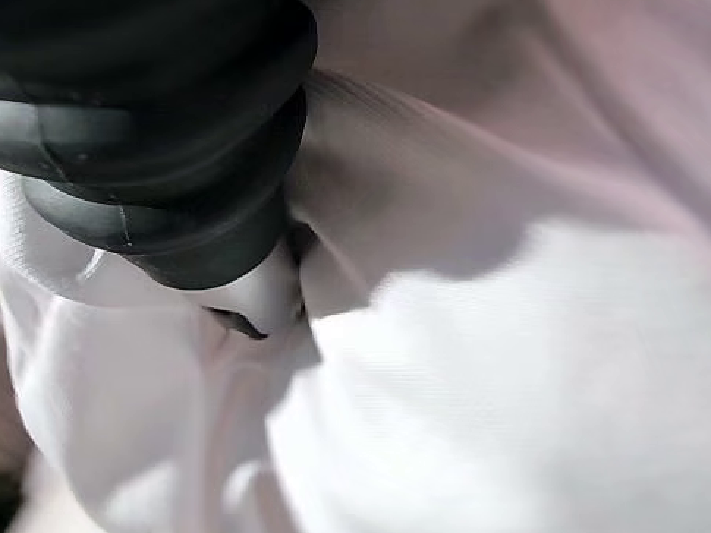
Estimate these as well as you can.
Input: So how far away from us is pixel x=132, y=170 in this picture?
a) 21 mm b) 35 mm c) 59 mm d) 99 mm
Output: c)
Input: How much distance separates the camera from pixel x=381, y=153?
a) 27 mm b) 70 mm c) 43 mm
Output: b)
Input: From where this photo was taken, how far away is pixel x=644, y=391?
a) 73 mm b) 35 mm c) 51 mm d) 106 mm
Output: a)
Input: From the camera, how far is pixel x=110, y=349?
a) 168 mm b) 90 mm c) 48 mm
Output: b)
Input: How far back from the lens is pixel x=619, y=504?
a) 74 mm b) 145 mm
Output: a)
